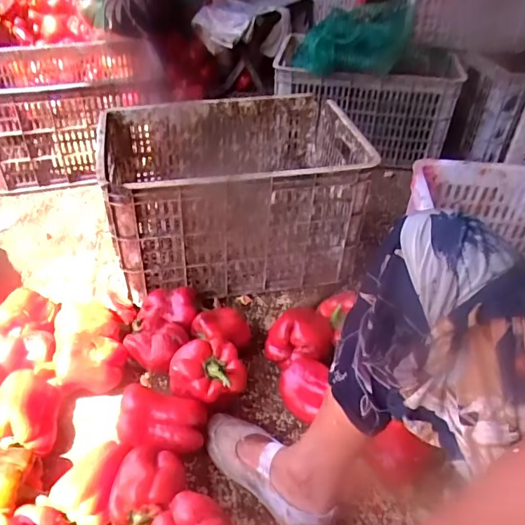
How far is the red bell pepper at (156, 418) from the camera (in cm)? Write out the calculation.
Opposite edges: (119, 411), (204, 427)
Actual size ≈ 12.8 cm
Apparent size = √((204 − 119)² + (427 − 411)²) = 86 px
Focal length ≈ 490 px
Depth = focal length × actual size / apparent size = 490 × 12.8 / 86 = 72.9 cm
